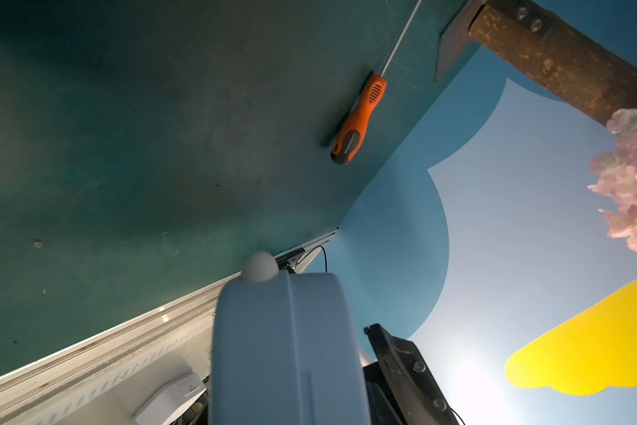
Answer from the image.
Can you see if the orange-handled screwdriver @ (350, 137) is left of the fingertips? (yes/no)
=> No
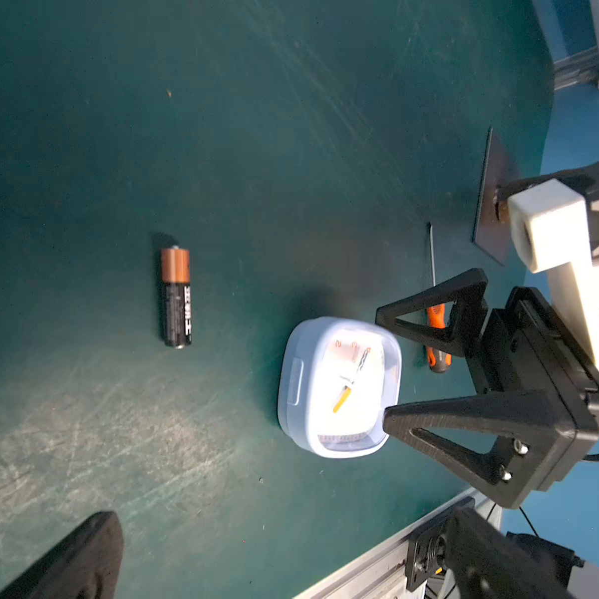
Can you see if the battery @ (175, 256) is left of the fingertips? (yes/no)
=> Yes
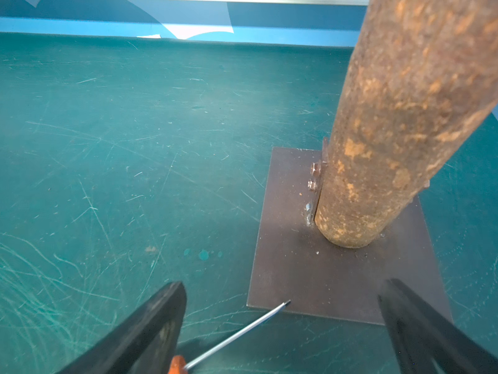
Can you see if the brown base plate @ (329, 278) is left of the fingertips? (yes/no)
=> No
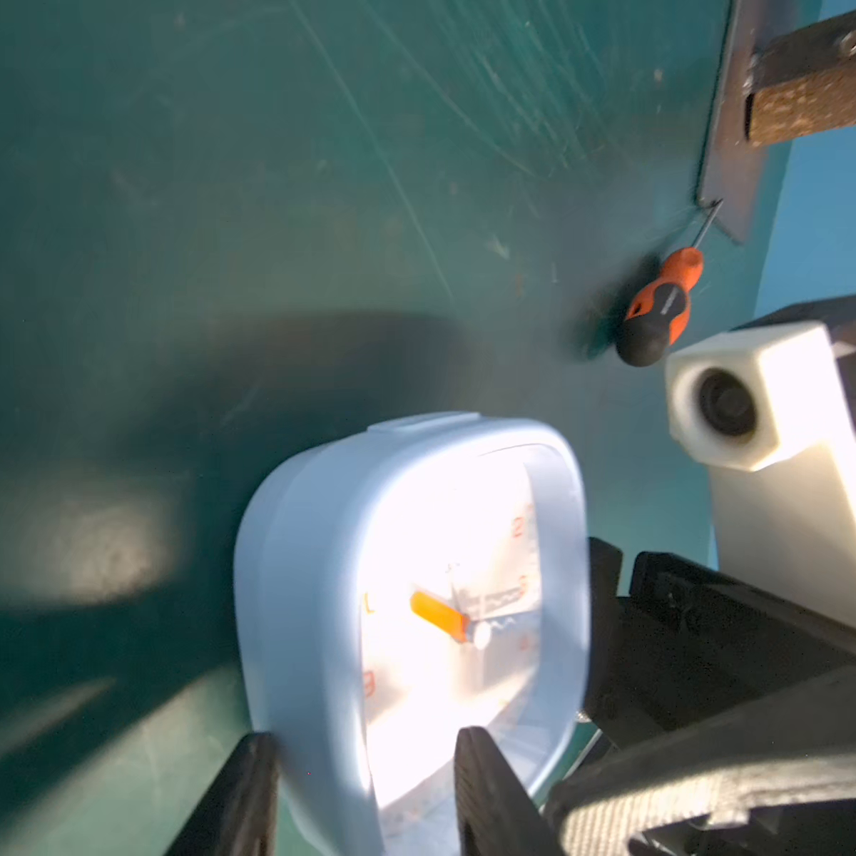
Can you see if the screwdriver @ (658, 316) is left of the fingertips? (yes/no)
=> No
